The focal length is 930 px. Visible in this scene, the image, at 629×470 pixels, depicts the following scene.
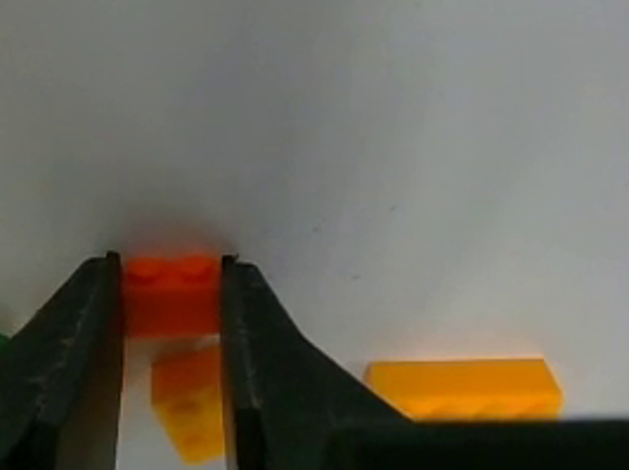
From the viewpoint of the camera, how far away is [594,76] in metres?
0.142

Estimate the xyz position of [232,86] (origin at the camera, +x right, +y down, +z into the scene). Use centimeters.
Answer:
(-1.2, -2.2, 13.4)

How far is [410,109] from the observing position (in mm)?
141

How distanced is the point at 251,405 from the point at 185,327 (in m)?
0.060

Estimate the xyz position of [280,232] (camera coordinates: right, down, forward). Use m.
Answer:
(-0.006, 0.000, 0.149)

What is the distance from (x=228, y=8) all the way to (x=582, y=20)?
0.051 metres

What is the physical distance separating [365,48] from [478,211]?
0.035 metres

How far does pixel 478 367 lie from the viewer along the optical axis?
0.169 m

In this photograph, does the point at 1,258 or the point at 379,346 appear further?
the point at 379,346

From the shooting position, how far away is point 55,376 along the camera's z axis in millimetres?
100

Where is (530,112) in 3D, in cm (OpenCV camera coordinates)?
(3.3, -1.9, 14.4)

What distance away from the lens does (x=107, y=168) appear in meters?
0.138

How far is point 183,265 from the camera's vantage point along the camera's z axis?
0.482 ft

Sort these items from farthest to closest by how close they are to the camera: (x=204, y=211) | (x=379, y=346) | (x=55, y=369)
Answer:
(x=379, y=346)
(x=204, y=211)
(x=55, y=369)

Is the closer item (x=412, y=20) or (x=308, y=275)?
(x=412, y=20)

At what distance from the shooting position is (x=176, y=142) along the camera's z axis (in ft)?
0.452

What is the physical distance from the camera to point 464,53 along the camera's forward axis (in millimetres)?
137

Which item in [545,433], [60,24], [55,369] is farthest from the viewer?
[60,24]

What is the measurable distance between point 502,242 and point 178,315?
0.178 ft

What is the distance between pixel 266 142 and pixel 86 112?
2.7 centimetres

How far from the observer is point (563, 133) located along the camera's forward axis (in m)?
0.147

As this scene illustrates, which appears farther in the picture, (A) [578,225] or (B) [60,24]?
(A) [578,225]

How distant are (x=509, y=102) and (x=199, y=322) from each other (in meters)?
0.059
